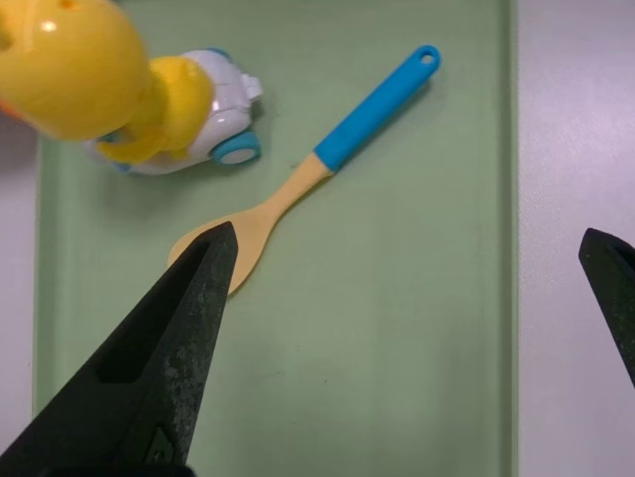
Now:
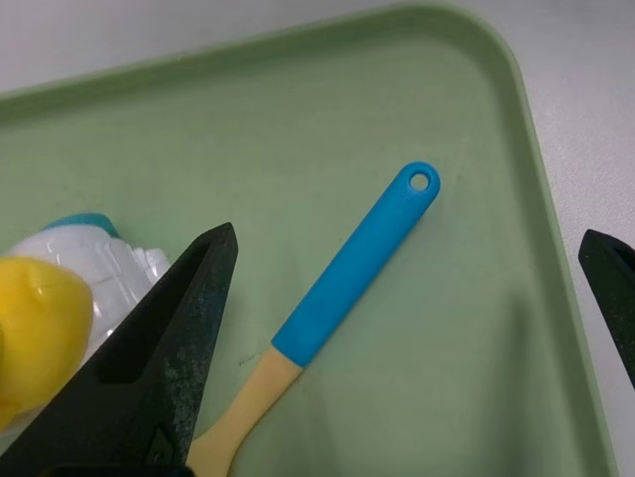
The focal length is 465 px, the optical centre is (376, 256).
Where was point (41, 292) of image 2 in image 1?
[191, 74]
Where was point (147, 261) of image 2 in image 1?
[249, 82]
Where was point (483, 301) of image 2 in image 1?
[458, 155]
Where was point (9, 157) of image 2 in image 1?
[177, 12]
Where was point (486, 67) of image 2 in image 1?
out of view
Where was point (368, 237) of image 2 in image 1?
[386, 89]
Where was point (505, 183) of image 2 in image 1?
[492, 76]
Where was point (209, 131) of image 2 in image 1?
[303, 12]
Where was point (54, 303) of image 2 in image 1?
[197, 83]
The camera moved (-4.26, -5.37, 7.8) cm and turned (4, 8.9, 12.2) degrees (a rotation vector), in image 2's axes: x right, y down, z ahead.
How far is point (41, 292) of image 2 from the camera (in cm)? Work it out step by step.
Same point in image 1: (191, 74)
Lens distortion: small
Without the rotation = (191, 74) rotated by (-4, -8.9, -12.2) degrees = (73, 150)
Shift in y = 150 - 292 = -142 px
Pixels from centre = 150 - 256 = -106 px
Depth = (focal length × move down - pixels from centre × move ahead) / shift = (465 × (-5.37) - (-106) × 7.8) / (-142) = (-2497.05 - (-826.8)) / (-142) = -1670.25 / (-142) = 11.8 cm
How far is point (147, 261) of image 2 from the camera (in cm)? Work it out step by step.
Same point in image 1: (249, 82)
Lens distortion: small
Without the rotation = (249, 82) rotated by (-4, -8.9, -12.2) degrees = (139, 148)
Shift in y = 148 - 261 = -113 px
Pixels from centre = 148 - 256 = -108 px
Depth = (focal length × move down - pixels from centre × move ahead) / shift = (465 × (-5.37) - (-108) × 7.8) / (-113) = (-2497.05 - (-842.4)) / (-113) = -1654.65 / (-113) = 14.6 cm
